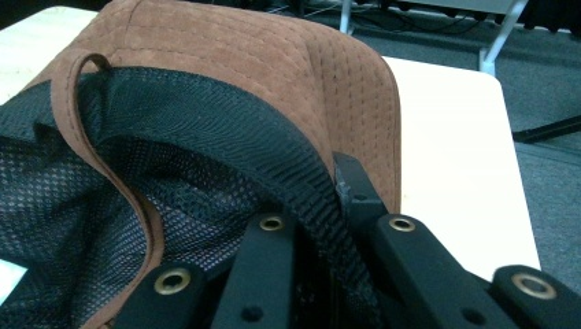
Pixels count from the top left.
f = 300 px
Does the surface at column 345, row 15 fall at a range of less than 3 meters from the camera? Yes
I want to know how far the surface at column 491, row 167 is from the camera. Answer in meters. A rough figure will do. 0.31 meters
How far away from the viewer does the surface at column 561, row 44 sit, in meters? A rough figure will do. 1.64 meters
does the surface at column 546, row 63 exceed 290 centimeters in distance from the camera No
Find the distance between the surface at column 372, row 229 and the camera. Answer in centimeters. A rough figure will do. 8 centimeters
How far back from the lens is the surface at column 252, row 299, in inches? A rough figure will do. 2 inches
